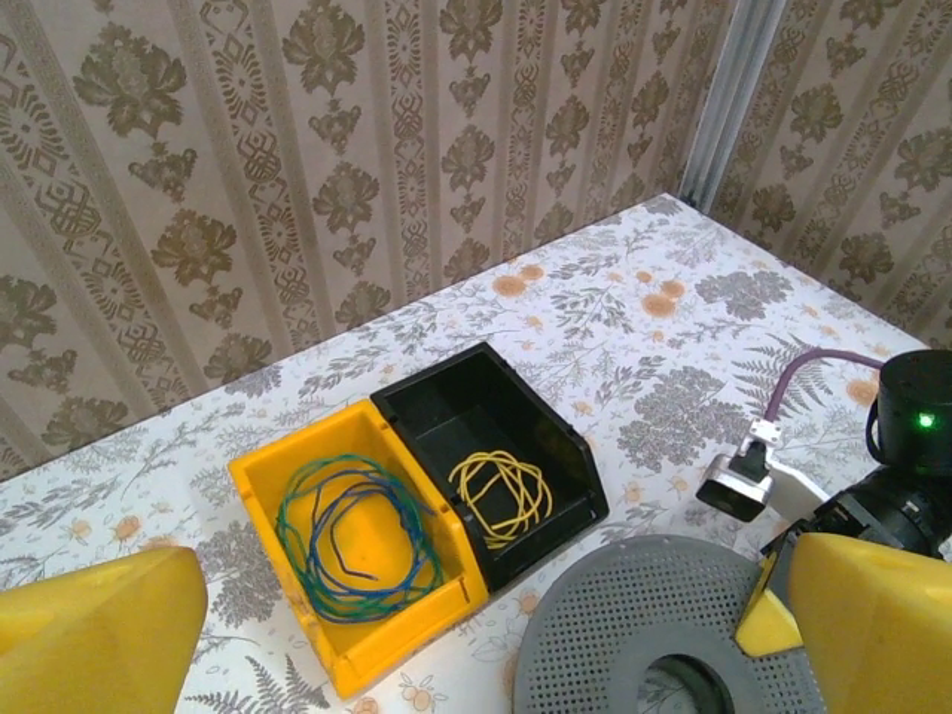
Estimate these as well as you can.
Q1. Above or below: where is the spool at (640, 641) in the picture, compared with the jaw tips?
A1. below

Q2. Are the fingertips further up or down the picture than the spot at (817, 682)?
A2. up

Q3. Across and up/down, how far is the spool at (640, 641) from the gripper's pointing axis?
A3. 9.7 cm to the right / 24.6 cm down

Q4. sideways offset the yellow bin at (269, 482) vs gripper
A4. 16.9 cm to the left

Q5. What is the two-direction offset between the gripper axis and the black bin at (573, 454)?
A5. 7.2 cm to the right / 20.3 cm down

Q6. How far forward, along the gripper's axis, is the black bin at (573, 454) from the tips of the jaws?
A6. 31.9 cm

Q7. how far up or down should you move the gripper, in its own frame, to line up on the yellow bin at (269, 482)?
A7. 21.4 cm down

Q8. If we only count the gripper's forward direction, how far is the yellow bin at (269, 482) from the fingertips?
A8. 29.5 cm

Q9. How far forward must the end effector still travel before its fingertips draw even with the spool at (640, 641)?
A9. 17.8 cm

